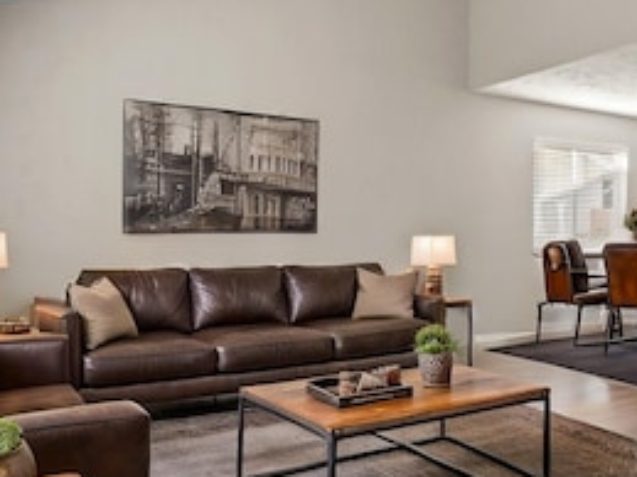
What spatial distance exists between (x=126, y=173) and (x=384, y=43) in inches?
93.0

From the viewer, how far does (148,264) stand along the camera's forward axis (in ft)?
17.5

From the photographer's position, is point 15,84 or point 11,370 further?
point 15,84

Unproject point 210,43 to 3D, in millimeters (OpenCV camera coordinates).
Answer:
(-731, -1407, 5452)

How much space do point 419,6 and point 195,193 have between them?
2558mm

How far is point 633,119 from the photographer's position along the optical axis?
25.1 ft

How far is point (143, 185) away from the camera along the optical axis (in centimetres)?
530

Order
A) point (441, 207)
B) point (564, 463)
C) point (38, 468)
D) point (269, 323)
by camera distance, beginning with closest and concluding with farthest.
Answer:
point (38, 468), point (564, 463), point (269, 323), point (441, 207)

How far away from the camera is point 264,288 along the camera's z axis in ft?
17.2

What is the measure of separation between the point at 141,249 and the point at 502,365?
2834mm

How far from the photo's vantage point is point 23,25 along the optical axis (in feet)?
16.5

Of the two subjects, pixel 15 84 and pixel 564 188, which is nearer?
pixel 15 84

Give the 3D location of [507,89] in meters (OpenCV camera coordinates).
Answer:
(1.74, -1.36, 6.39)

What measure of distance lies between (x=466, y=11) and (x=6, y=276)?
428cm

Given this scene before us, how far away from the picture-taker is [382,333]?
4.90 m

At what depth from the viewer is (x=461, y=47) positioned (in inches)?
255

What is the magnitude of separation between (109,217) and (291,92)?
64.3 inches

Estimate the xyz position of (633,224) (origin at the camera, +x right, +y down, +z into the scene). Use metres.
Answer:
(3.32, -0.15, 7.13)

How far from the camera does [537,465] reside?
124 inches

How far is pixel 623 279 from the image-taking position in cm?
577

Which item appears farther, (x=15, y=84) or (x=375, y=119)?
(x=375, y=119)

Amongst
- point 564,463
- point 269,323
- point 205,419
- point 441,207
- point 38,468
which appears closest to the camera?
point 38,468

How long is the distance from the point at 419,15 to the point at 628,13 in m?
1.99
